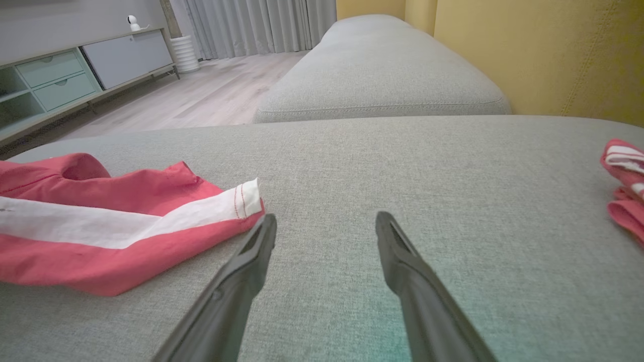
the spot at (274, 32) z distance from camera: 316.6 cm
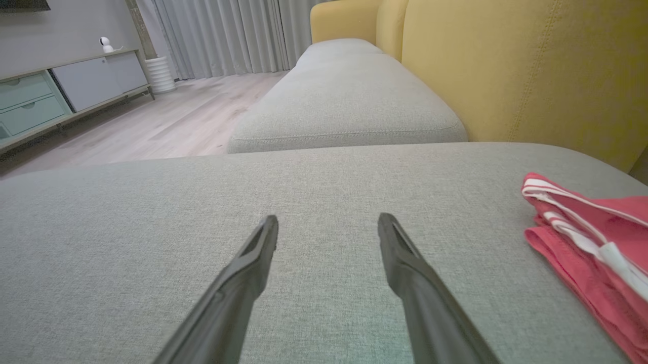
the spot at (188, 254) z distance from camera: 20.8 cm
